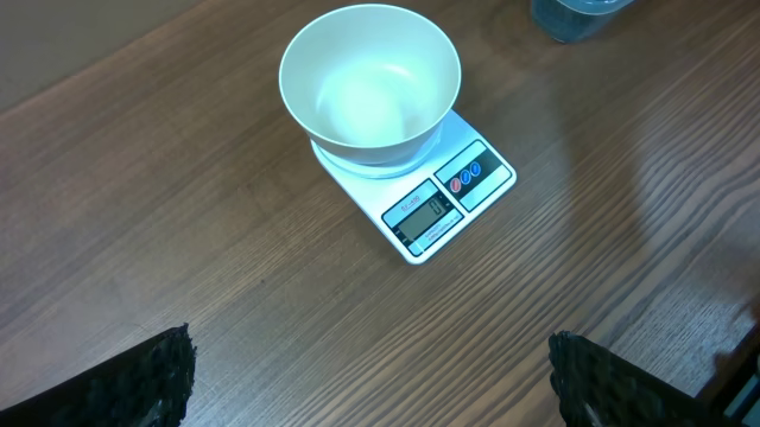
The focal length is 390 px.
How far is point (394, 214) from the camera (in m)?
0.389
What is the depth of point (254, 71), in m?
0.484
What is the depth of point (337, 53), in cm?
40.8
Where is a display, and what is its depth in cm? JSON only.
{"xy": [431, 211], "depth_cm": 39.2}
